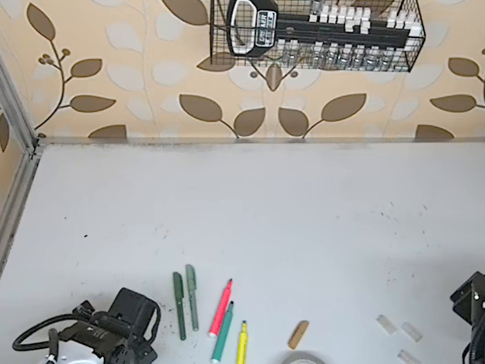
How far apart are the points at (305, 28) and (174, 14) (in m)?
0.301
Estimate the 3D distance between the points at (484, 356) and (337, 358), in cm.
29.1
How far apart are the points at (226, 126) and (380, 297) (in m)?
0.549
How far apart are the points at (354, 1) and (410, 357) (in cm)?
65.9
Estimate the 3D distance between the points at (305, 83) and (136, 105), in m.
0.395
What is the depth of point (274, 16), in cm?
83.4
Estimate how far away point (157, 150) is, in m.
1.217
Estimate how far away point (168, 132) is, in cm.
124.4
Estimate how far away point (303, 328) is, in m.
0.924
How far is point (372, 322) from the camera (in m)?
0.934
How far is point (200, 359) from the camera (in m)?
0.896
